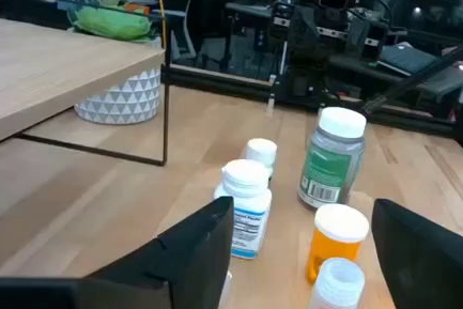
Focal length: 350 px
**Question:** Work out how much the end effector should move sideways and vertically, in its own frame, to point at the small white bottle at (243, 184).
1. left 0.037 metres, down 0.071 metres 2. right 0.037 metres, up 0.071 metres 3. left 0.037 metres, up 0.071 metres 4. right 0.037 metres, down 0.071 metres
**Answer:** 1.

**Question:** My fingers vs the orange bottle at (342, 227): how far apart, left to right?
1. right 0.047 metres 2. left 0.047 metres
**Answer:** 1.

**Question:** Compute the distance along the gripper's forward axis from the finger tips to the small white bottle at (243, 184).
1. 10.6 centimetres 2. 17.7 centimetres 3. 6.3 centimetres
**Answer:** 2.

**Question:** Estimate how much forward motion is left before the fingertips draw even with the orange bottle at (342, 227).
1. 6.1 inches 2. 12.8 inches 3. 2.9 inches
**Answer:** 1.

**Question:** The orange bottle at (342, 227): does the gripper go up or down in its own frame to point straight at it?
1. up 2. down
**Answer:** 2.

